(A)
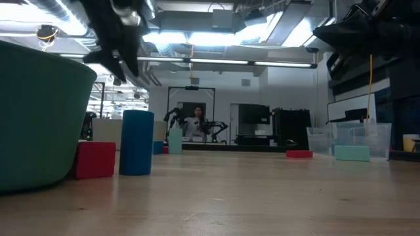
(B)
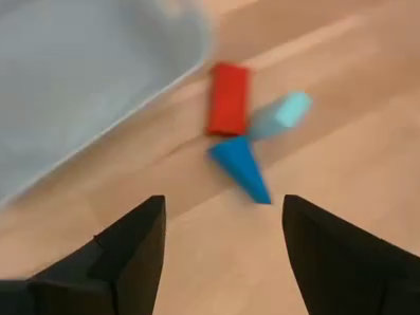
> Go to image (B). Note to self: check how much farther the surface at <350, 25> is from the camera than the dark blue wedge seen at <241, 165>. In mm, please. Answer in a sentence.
The difference in camera distance, the surface at <350, 25> minus the dark blue wedge seen at <241, 165>, is 68mm.
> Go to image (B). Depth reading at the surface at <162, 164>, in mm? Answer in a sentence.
The range from the camera to the surface at <162, 164> is 280mm.
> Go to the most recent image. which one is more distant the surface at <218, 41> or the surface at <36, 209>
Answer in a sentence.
Out of the surface at <218, 41> and the surface at <36, 209>, the one further from the camera is the surface at <218, 41>.
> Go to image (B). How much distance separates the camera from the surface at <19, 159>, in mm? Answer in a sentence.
The estimated depth of the surface at <19, 159> from the camera is 246mm.
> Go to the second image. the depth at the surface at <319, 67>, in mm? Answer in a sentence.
The surface at <319, 67> lies at roughly 334mm from the camera.
